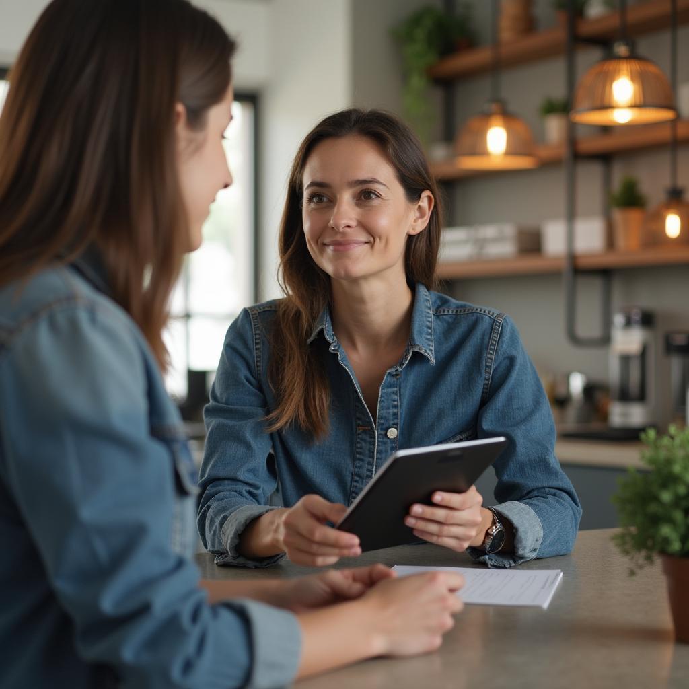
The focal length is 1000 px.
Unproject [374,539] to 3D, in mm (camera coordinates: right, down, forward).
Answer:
(42, 277, 1424)

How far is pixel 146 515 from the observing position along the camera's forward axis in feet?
2.77

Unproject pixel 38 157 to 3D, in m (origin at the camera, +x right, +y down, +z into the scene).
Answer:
(-0.29, -0.18, 0.94)

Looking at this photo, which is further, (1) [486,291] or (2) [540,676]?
(1) [486,291]

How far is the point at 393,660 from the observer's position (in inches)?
41.8

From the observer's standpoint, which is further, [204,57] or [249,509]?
[249,509]

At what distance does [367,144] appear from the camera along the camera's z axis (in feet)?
6.36

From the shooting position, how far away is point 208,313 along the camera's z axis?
547cm

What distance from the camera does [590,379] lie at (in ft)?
14.4

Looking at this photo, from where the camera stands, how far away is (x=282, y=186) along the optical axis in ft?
17.5

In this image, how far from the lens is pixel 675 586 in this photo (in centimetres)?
113

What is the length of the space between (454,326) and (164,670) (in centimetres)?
118

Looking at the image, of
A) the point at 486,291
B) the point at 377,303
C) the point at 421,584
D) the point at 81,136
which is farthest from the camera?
the point at 486,291

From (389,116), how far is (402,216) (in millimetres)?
204

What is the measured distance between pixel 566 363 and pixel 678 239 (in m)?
0.97

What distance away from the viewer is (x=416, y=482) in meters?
1.33

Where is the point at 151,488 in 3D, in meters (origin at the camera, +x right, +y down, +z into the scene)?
(-0.16, 0.12, 0.85)

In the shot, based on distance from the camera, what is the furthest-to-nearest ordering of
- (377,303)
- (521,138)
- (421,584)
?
(521,138) > (377,303) > (421,584)

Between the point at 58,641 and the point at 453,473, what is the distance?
0.61 m

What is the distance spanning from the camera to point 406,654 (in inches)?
41.9

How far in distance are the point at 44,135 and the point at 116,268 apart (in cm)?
14

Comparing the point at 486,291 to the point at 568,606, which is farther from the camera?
the point at 486,291

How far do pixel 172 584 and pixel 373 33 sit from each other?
4367 millimetres
